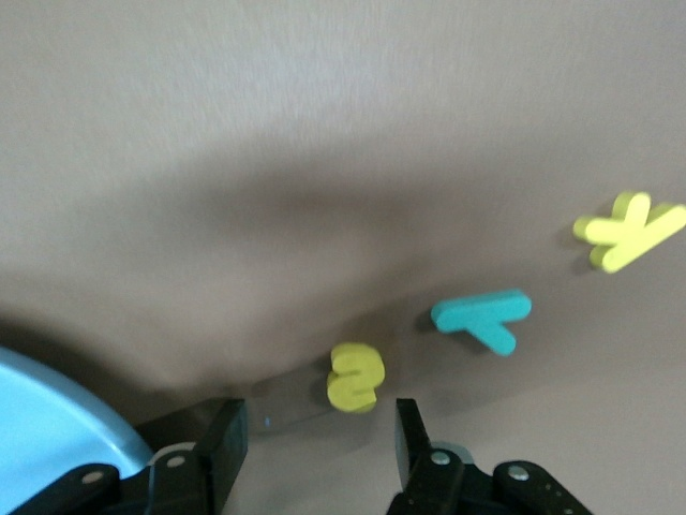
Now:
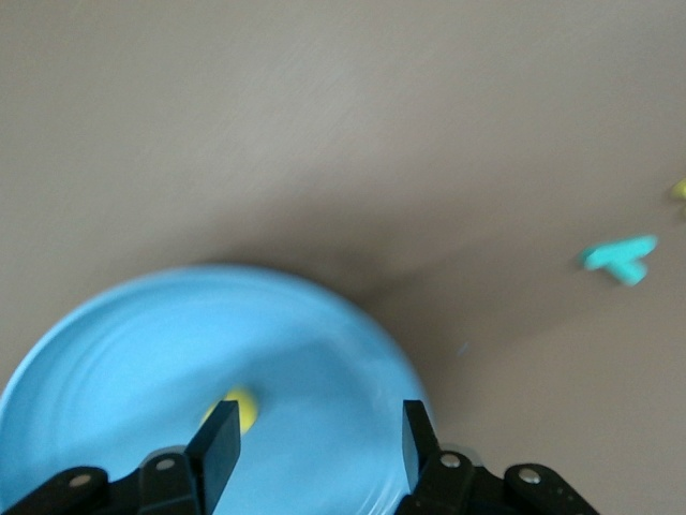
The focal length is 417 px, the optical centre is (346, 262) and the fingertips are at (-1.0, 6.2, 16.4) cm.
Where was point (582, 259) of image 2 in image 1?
[433, 319]
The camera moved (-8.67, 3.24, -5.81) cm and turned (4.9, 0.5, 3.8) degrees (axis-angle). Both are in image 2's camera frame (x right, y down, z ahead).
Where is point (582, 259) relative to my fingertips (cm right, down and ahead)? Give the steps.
In image 1: (433, 319)
Lens distortion: small
Without the rotation = (433, 319) rotated by (-4.9, -0.5, -3.8) degrees = (435, 350)
Shift in x = 435 - 582 = -147 px
Pixels from centre = 435 - 346 = 89 px
Depth = (focal length * move right - pixels from centre * move ahead) / shift = (417 * (-8.67) - 89 * (-5.81)) / (-147) = (-3615.39 - (-517.09)) / (-147) = -3098.3 / (-147) = 21.1 cm
Right of the camera: about 12.1 cm
Down from the camera: about -0.1 cm
From the fingertips = (right, down, depth) - fingertips = (12.1, -0.1, 21.1) - (-1.0, 6.2, 16.4) = (13.1, -6.3, 4.7) cm
Between the fingers? no
